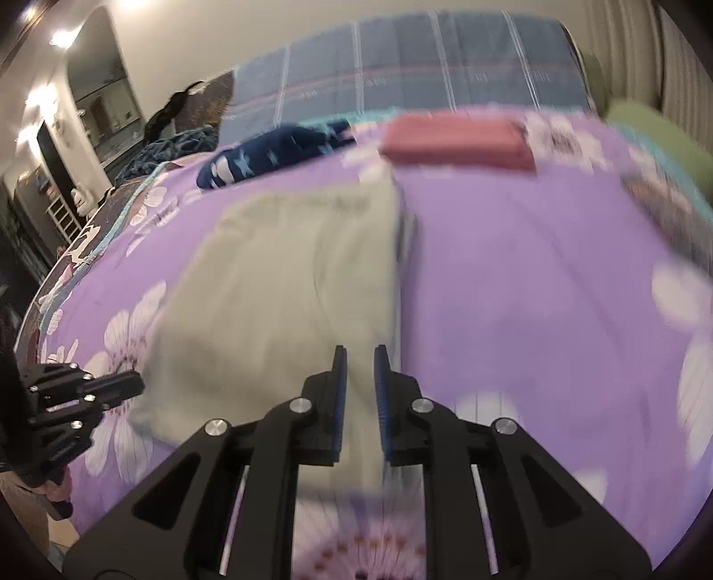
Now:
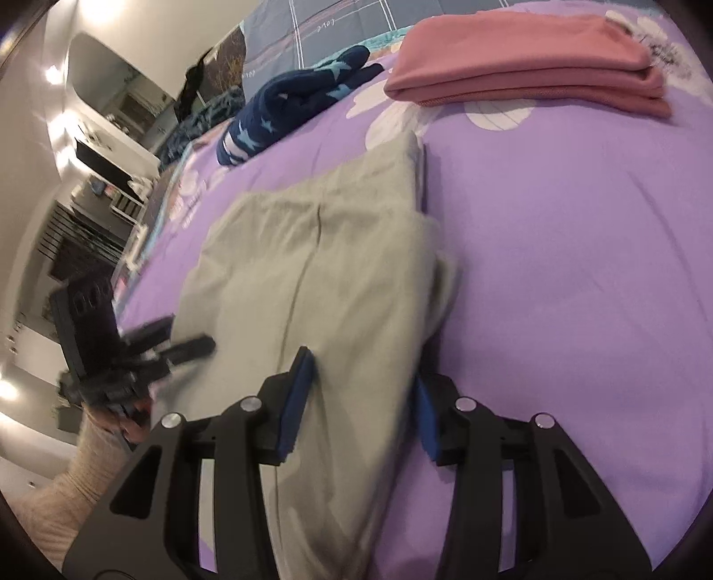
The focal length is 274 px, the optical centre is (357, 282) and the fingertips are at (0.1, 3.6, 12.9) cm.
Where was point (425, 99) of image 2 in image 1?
[398, 159]
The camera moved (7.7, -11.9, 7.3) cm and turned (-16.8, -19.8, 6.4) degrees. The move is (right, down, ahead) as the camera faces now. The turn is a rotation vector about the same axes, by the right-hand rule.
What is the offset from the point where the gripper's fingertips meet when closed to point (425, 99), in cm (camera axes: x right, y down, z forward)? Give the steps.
In image 1: (398, 159)
Lens distortion: too large to triangulate
Estimated depth ≈ 14.8 cm
Right of the camera ≈ 4.5 cm
Down from the camera ≈ -12.2 cm
From the fingertips = (right, down, depth) - fingertips = (4.5, -12.2, 14.8) - (0.1, 3.6, 12.9) = (4.4, -15.8, 1.9) cm
Between the fingers? no
